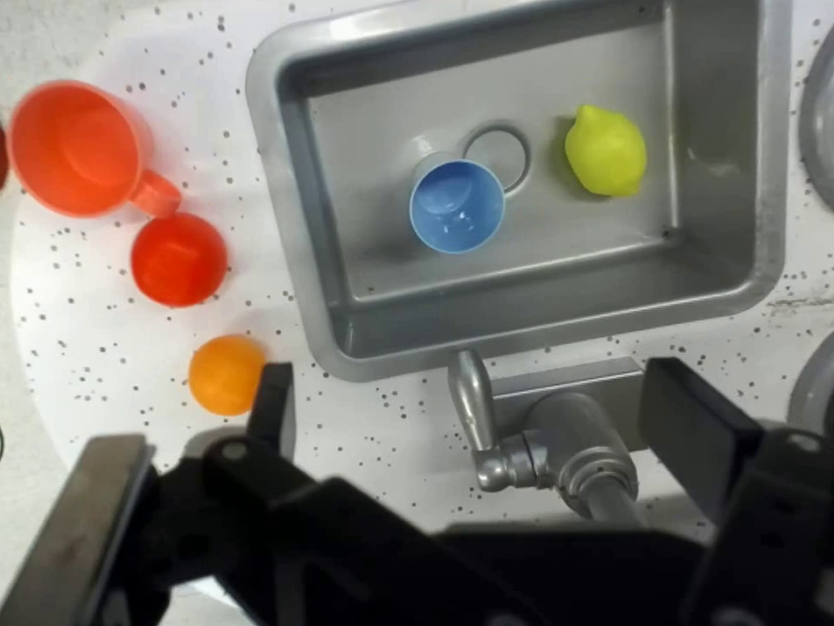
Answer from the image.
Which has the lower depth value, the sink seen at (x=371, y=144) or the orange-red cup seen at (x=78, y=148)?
the orange-red cup
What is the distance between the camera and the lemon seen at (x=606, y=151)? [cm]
34.9 cm
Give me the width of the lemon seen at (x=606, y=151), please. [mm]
44 mm
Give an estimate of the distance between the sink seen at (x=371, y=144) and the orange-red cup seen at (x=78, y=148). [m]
0.157 m
